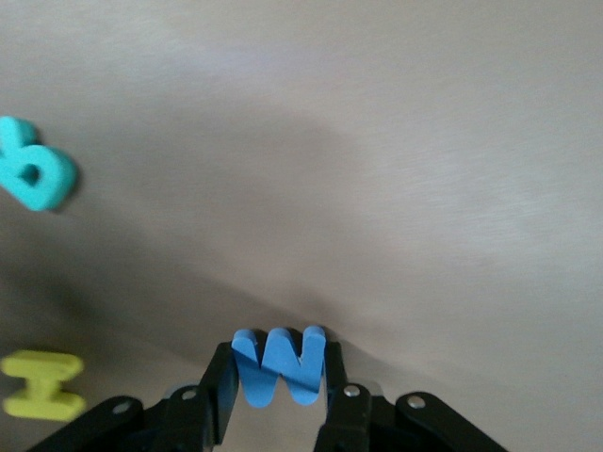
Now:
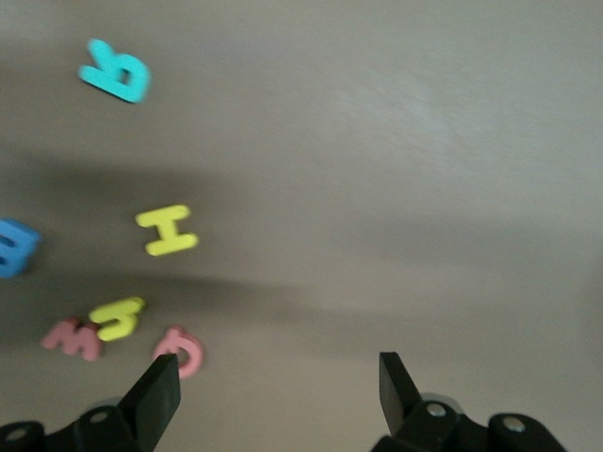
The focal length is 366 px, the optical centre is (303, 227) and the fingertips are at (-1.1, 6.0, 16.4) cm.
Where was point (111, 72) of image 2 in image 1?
[14, 165]
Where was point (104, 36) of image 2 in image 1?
[20, 112]
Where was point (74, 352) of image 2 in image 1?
out of view
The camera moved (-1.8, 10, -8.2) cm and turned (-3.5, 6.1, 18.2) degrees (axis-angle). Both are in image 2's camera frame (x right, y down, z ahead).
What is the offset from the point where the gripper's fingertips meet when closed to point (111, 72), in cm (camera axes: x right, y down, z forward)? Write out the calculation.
Match in image 1: (14, 165)
Lens distortion: small
Without the rotation = (14, 165) rotated by (3.5, -6.1, -18.2) degrees = (-66, 245)
Parallax in x = -66 - 111 = -177 px
Pixels from centre = -66 - 303 = -369 px
Depth = (focal length * move right - pixels from centre * move ahead) / parallax = (366 * (-1.8) - (-369) * (-8.2)) / (-177) = (-658.8 - 3025.8) / (-177) = -3684.6 / (-177) = 20.8 cm
Right of the camera: about -11.1 cm
Down from the camera: about -8.9 cm
From the fingertips = (right, down, depth) - fingertips = (-11.1, -8.9, 20.8) - (-1.1, 6.0, 16.4) = (-10.0, -14.9, 4.4) cm
Would the fingertips close on that exact spot? no
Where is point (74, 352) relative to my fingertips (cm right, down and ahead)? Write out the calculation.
Match in image 1: out of view, so can't triangulate
Depth: about 24.9 cm
Right of the camera: about -15.8 cm
Down from the camera: about 8.6 cm
From the fingertips = (right, down, depth) - fingertips = (-15.8, 8.6, 24.9) - (-1.1, 6.0, 16.4) = (-14.7, 2.6, 8.5) cm
Would the fingertips close on that exact spot? no
